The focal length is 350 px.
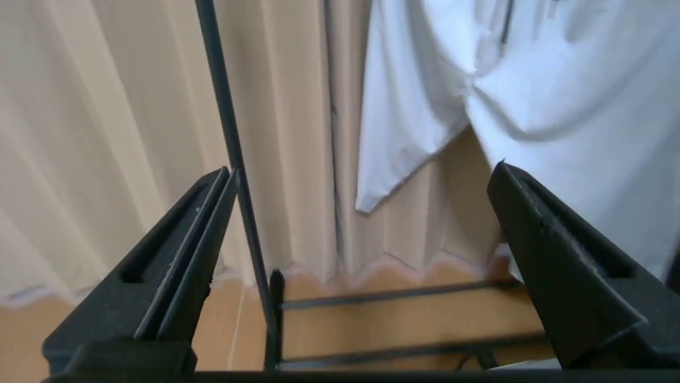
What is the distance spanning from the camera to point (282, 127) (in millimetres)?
798

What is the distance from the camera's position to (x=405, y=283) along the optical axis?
0.98m

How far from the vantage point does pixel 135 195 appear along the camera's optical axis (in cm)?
84.6

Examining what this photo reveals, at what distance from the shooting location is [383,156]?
0.77 m

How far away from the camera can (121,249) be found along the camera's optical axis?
3.034 feet

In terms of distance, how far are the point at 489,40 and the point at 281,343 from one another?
30.77 inches

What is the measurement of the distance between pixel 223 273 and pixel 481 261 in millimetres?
753

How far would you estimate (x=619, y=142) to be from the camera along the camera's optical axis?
0.46 metres

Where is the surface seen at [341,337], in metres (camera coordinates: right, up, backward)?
(0.012, -0.372, -0.868)

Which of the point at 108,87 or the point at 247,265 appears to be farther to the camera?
the point at 247,265

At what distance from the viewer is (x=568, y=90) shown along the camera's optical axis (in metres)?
0.48

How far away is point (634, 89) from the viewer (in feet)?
1.41

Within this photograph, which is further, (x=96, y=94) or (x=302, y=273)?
(x=302, y=273)

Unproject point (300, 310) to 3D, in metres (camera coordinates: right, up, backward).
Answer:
(-0.099, -0.326, -0.937)

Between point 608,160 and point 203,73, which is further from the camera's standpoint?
point 203,73

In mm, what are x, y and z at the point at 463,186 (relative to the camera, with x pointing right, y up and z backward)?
(313, 7, -853)

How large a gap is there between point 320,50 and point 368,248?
55.5 centimetres

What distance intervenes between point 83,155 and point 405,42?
2.389 feet

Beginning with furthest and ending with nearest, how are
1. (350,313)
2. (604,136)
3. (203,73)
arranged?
(350,313) > (203,73) > (604,136)

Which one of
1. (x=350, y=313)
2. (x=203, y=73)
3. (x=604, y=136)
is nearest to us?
(x=604, y=136)

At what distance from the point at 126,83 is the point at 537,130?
2.356 feet

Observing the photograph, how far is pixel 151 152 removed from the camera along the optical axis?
73.9 centimetres

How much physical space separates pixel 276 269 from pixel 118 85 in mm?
624
